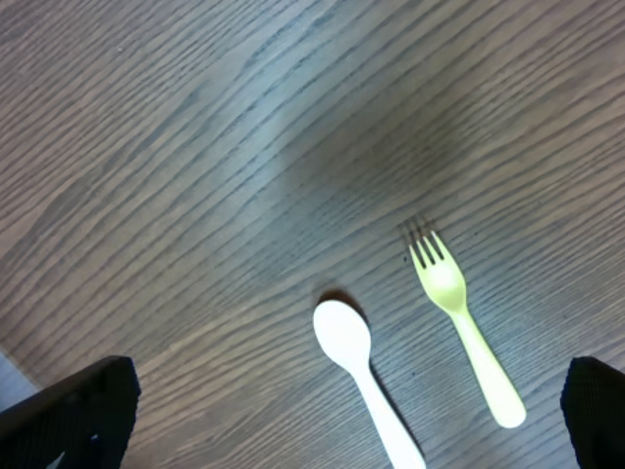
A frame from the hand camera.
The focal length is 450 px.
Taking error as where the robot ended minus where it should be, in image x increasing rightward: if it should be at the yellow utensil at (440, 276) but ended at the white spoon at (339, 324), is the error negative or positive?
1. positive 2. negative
2.
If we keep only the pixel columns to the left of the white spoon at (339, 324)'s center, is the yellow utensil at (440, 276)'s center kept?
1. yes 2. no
2.
